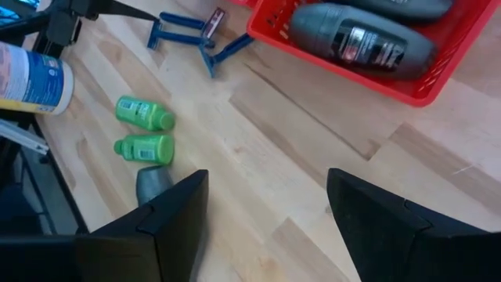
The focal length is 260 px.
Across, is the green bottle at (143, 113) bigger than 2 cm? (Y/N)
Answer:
Y.
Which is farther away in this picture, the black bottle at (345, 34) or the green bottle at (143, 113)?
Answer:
The green bottle.
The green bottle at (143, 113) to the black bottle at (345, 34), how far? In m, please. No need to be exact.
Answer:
Roughly 0.25 m.
